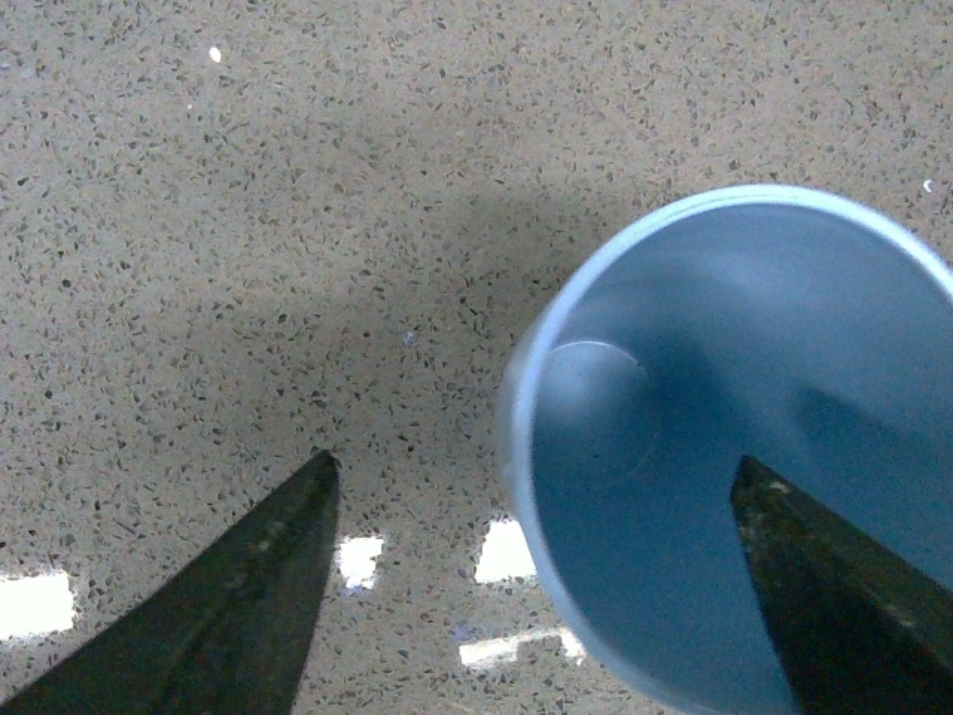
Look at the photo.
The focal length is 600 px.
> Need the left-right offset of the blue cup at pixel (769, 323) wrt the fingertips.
right 5.3 centimeters
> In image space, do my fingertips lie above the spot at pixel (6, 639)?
yes
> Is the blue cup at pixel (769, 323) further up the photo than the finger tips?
yes
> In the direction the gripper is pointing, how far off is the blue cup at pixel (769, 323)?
3.5 centimeters
